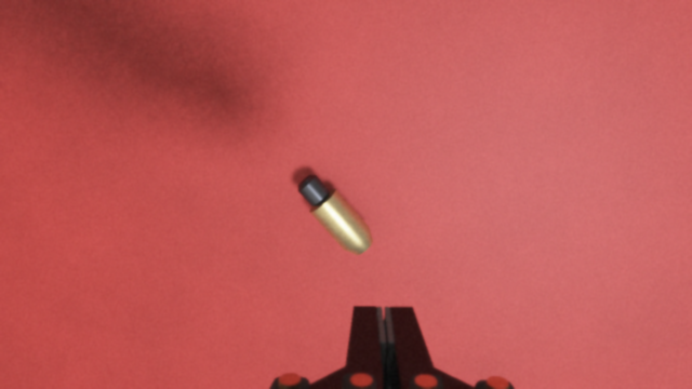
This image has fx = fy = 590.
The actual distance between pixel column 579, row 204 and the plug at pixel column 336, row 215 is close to 0.128 meters.
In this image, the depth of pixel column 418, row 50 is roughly 0.291 meters.
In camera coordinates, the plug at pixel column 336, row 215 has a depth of 0.297 meters.
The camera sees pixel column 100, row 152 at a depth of 0.307 meters.
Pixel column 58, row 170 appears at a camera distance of 0.309 meters.
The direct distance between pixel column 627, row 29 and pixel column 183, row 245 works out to 0.251 meters.
